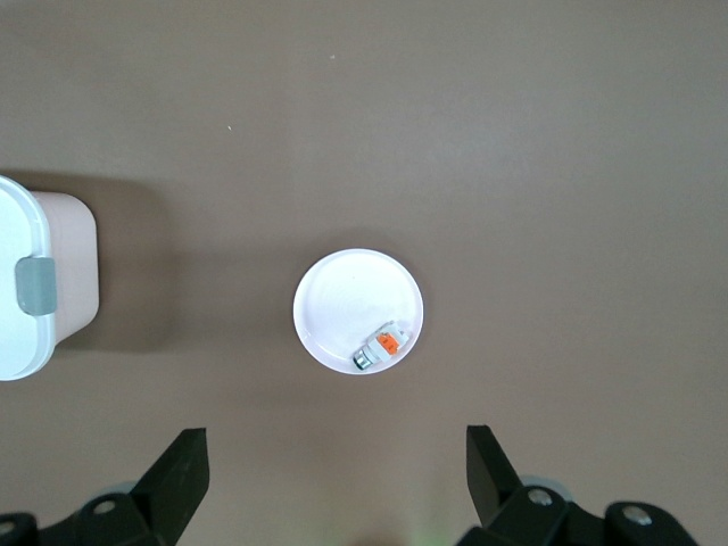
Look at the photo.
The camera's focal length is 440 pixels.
(1) Let me check the distance from the spot at pixel (126, 138) to the spot at pixel (606, 51). [mm]
Solution: 656
(2) How far away from the viewer does the spot at pixel (397, 237) sit in mm?
Solution: 622
(3) The spot at pixel (606, 51) vs the spot at pixel (423, 486), which is nearer the lens?
Solution: spot at pixel (606, 51)
(4) The spot at pixel (355, 272) to the spot at pixel (371, 410), how far in mm?
Solution: 216
(5) Range to the spot at pixel (126, 138) in mm?
Solution: 603
(6) Please tell me the depth of the spot at pixel (355, 272) as seen from the camera. [mm]
Solution: 623
(7) please estimate depth for the spot at pixel (371, 410)
[mm]
Solution: 670
(8) Depth reading at the spot at pixel (313, 308) in mm?
Solution: 633
